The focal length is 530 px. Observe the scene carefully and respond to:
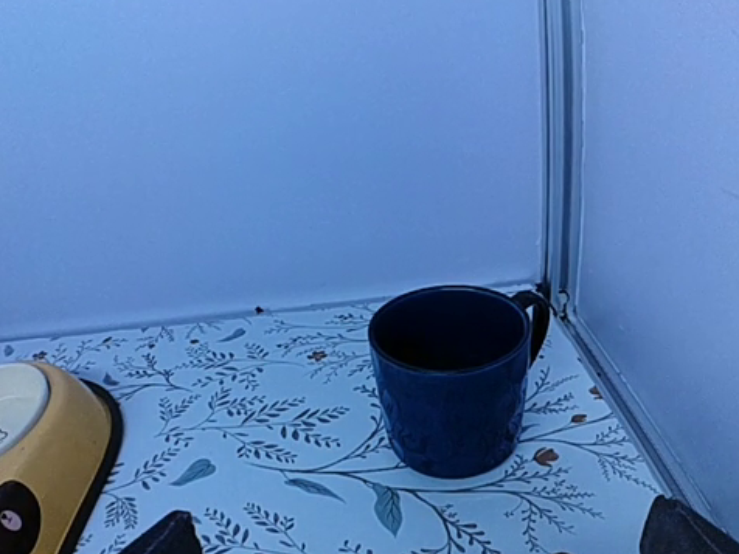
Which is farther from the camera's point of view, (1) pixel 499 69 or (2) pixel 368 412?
(1) pixel 499 69

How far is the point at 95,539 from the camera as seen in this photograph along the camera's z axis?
10.44 inches

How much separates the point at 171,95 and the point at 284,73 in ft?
0.35

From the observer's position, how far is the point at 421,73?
1.450 feet

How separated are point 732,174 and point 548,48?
24.3cm

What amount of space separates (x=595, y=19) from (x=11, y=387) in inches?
21.99

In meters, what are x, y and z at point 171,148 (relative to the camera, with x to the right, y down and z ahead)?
(-0.185, -0.118, 0.460)

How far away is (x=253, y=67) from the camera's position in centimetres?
43.4

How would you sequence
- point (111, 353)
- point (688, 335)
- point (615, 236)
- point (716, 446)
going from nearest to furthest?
point (716, 446) → point (688, 335) → point (615, 236) → point (111, 353)

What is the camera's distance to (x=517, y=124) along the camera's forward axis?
1.518 feet

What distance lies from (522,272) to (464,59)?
220mm

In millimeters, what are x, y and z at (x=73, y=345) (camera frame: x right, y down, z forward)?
(-301, 68, 478)

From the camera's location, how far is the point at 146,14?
0.41 m

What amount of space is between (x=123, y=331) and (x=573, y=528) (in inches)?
17.33

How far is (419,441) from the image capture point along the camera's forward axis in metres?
0.28

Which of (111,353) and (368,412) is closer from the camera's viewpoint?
(368,412)

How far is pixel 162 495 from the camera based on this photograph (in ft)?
0.98

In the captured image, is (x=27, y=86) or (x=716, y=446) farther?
(x=27, y=86)

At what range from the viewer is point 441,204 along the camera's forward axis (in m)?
0.49

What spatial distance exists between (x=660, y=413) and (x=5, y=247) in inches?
25.34

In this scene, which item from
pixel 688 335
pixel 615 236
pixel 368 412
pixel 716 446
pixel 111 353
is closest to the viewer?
pixel 716 446

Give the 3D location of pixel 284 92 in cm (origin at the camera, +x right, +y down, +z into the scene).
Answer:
(-7.6, -16.2, 44.5)

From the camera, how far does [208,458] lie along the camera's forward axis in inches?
12.86
